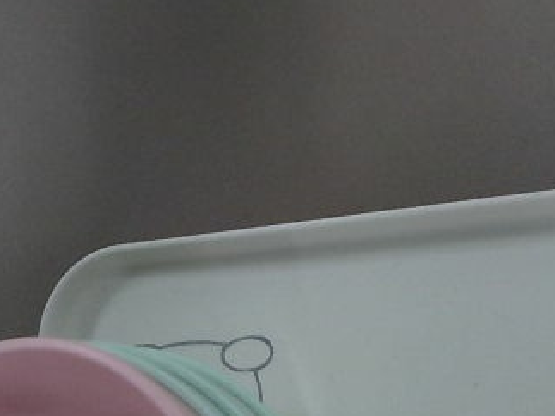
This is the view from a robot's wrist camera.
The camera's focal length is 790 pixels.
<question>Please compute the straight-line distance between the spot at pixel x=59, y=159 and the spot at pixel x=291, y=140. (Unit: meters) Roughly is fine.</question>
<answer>roughly 0.10 meters</answer>
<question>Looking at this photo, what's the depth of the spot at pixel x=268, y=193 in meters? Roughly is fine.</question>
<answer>roughly 0.29 meters</answer>
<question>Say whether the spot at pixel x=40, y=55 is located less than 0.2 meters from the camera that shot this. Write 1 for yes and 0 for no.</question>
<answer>0</answer>
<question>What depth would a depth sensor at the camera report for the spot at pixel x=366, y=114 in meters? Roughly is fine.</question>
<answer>roughly 0.29 meters</answer>
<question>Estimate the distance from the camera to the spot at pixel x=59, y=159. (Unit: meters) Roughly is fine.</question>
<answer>roughly 0.32 meters</answer>
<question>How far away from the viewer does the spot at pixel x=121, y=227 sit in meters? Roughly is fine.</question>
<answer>roughly 0.31 meters</answer>
